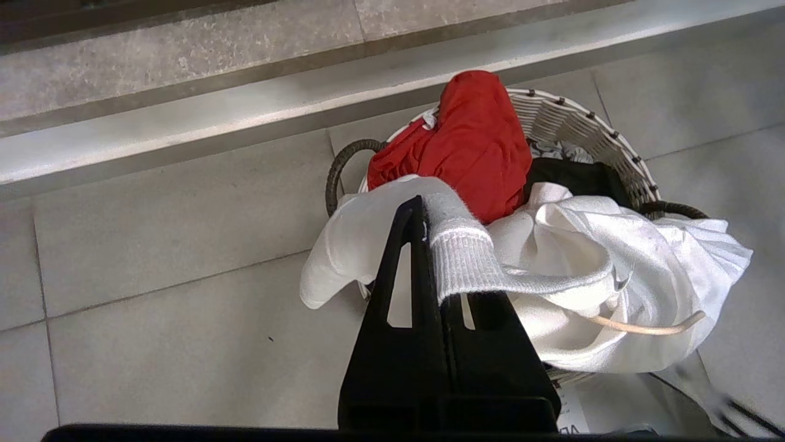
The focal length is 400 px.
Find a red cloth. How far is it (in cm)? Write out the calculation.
Pixel: (473, 152)
Edge pixels: (409, 124), (531, 161)
Size in the image = √((531 - 409)² + (161 - 124)²) = 127 px
Actual size ≈ 15.3 cm
Depth = focal length × actual size / size in the image = 400 × 15.3 / 127 = 48.2 cm
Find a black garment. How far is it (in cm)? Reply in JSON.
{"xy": [587, 178], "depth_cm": 50.2}
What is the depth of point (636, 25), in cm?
77.7
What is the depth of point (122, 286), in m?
0.745
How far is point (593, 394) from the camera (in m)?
0.553
